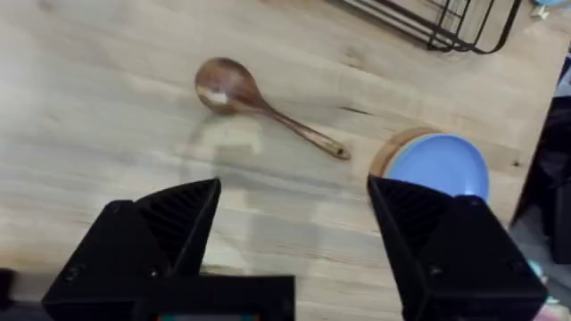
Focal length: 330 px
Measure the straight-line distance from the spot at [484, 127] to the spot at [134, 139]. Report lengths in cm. 53.0
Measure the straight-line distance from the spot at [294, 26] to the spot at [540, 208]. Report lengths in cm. 89.3
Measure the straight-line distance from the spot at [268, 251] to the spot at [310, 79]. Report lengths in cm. 25.6
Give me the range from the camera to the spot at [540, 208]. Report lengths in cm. 90.7
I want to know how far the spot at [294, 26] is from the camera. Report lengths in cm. 44.2
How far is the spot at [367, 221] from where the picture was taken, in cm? 51.0
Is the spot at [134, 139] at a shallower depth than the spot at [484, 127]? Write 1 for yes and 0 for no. 1
